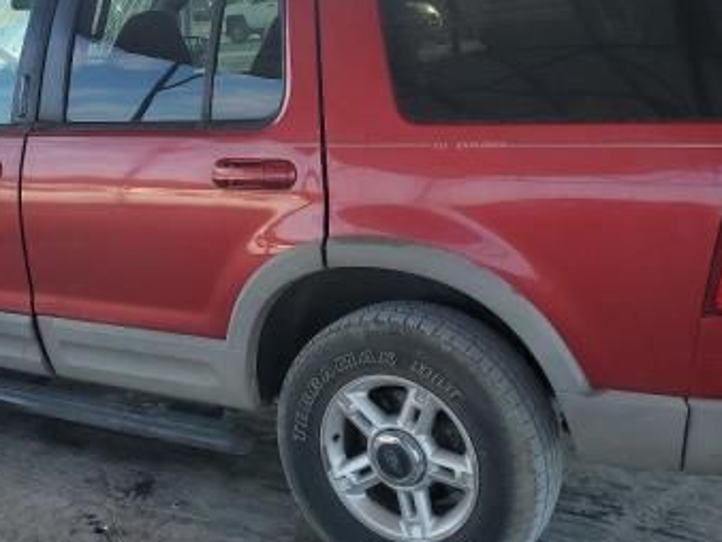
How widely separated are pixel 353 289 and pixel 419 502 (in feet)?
2.04

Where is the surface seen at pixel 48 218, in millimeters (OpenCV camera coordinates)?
(-1008, -168, 3089)

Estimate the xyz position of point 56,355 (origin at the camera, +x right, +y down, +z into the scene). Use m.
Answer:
(-1.04, 0.29, 3.29)

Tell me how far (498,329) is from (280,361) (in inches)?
29.5

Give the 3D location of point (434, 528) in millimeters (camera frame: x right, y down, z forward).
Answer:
(200, 709, 2751)

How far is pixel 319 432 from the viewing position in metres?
2.81

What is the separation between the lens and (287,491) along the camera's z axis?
11.1ft

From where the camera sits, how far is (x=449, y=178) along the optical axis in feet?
8.11

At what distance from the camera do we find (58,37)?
3.10m

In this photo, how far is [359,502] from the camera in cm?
282

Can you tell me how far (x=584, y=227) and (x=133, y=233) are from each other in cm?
136

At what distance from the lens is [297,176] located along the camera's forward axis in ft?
8.70

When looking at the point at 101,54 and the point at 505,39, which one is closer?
the point at 505,39

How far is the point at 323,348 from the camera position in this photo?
8.95 feet

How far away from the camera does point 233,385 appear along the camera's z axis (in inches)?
117

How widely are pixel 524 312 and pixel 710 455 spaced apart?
21.5 inches

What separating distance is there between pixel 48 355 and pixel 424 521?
1424 mm

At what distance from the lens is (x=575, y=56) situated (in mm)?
2344

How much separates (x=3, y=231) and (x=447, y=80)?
162 centimetres

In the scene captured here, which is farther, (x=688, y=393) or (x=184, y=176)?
(x=184, y=176)
